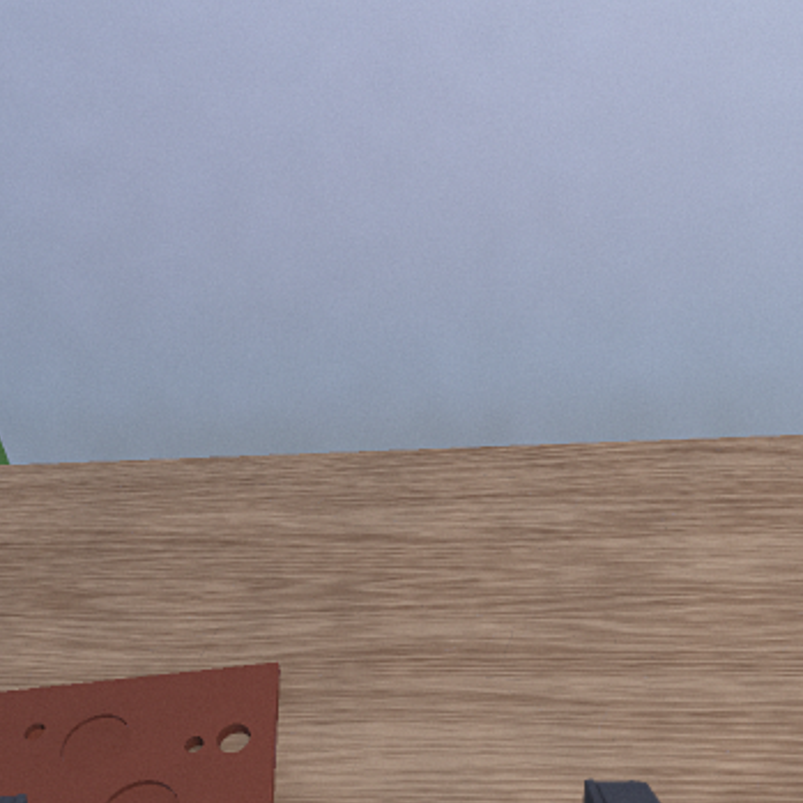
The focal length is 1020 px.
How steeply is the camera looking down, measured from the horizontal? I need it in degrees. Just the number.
34
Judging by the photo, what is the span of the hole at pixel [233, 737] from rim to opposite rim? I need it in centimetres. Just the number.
2
